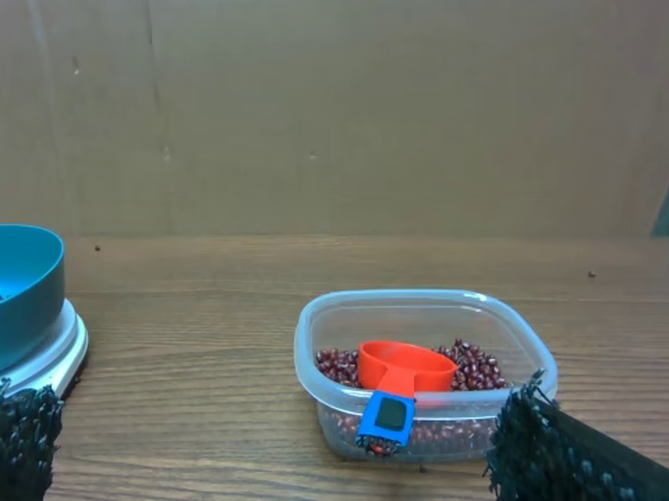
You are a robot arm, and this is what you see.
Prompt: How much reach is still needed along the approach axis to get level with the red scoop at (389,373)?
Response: Approximately 141 mm.

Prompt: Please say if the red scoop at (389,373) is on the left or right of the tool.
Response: Right.

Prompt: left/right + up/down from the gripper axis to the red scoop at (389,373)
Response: Right by 63 mm; down by 108 mm.

